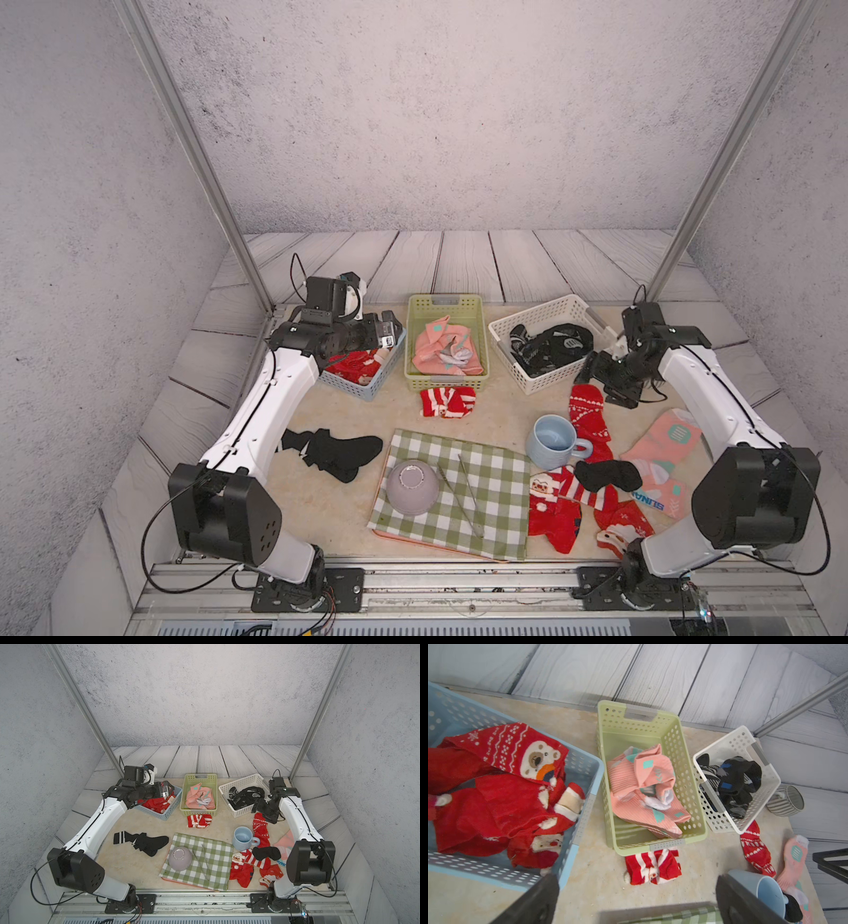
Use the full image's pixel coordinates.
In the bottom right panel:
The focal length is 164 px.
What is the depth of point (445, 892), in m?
0.236
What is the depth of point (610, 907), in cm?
30.7
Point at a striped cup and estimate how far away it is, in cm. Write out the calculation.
Pixel: (786, 801)
Edges: (777, 815), (797, 789)
Size in pixels = √((797 − 777)² + (815 − 789)²) = 33 px
True size ≈ 10.9 cm
Distance = focal length × true size ÷ size in pixels = 164 × 10.9 ÷ 33 = 54.2 cm
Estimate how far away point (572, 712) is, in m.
0.401
